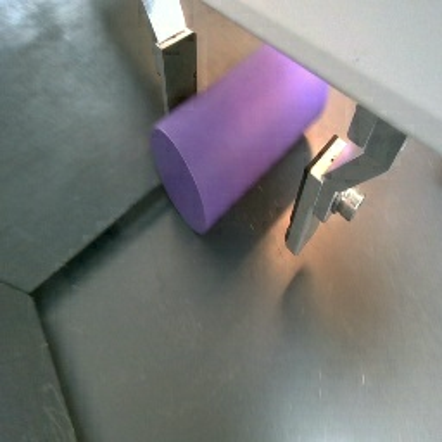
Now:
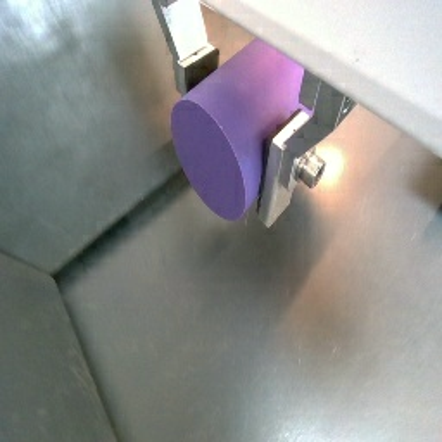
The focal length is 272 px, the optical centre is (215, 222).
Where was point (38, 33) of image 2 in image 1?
[13, 17]
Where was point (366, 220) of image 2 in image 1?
[392, 221]
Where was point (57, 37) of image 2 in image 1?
[36, 22]
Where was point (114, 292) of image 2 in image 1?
[102, 312]
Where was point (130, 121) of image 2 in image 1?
[120, 117]
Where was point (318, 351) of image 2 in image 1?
[343, 381]
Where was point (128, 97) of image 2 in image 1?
[118, 90]
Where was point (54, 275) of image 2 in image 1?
[32, 293]
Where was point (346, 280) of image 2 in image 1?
[372, 293]
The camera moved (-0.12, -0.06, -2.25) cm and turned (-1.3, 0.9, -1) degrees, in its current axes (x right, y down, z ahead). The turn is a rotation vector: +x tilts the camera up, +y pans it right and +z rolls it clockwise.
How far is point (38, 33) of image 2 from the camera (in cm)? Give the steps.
In image 1: (13, 17)
Lens distortion: small, but non-square pixels can throw off triangulation
Depth by eye: about 16.1 cm
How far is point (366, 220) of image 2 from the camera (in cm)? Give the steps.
In image 1: (392, 221)
Lens distortion: small
With the camera's turn undone = (392, 221) rotated by (1.3, -0.9, 1) degrees = (386, 218)
Disparity in x = 386 - 366 = 20 px
Pixels from centre = 386 - 215 = 171 px
Depth = (focal length * move right - pixels from centre * move ahead) / disparity = (272 * (-0.12) - 171 * (-2.25)) / 20 = (-32.64 - (-384.75)) / 20 = 352.11 / 20 = 17.6 cm
